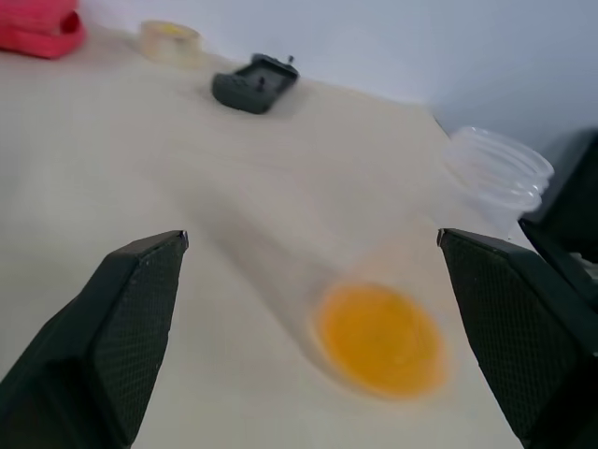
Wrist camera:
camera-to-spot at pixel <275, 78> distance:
26.1in
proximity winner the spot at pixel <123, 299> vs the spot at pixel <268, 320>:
the spot at pixel <123, 299>
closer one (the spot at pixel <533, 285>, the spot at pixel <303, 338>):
the spot at pixel <533, 285>
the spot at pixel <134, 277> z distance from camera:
2.7in
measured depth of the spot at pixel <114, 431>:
2.4in
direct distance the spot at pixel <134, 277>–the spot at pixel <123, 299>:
0.2in
